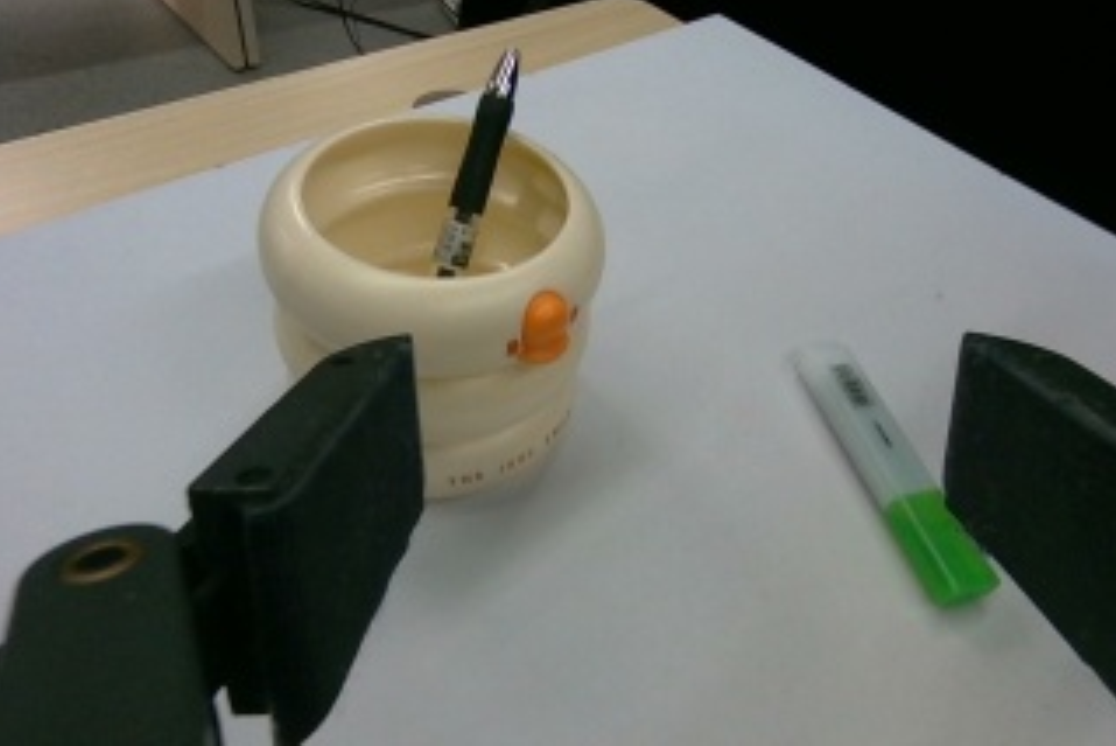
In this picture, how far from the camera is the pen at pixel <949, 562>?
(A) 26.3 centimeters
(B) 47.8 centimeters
A

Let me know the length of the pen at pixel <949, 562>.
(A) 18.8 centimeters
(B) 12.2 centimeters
B

